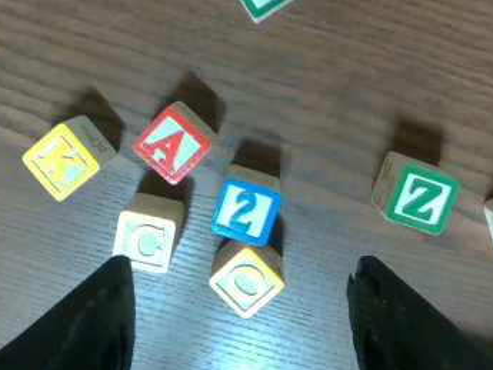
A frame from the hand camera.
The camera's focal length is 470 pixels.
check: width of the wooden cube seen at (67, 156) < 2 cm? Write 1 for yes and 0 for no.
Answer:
0
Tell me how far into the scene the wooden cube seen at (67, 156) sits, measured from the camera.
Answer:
23.3 cm.
